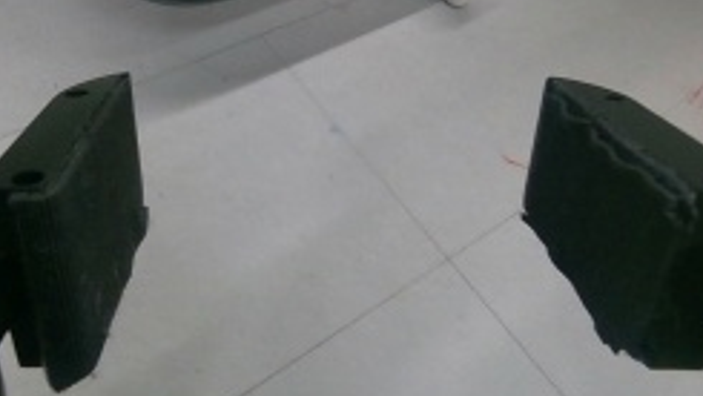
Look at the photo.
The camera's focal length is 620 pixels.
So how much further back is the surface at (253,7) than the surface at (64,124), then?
by 11.3 centimetres

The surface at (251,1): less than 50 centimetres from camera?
yes

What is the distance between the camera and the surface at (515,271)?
Estimated at 16.7 centimetres.

